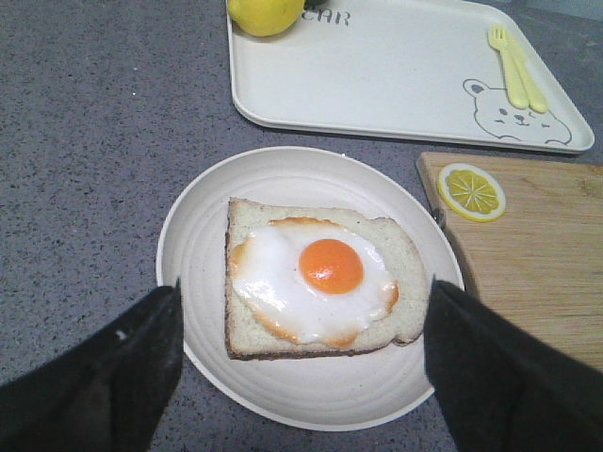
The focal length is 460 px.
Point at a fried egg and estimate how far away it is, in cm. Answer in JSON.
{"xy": [315, 282], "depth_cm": 28.5}
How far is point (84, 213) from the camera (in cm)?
30.4
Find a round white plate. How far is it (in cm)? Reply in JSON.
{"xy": [334, 395], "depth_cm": 26.8}
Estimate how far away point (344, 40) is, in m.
0.509
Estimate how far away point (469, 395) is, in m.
0.090
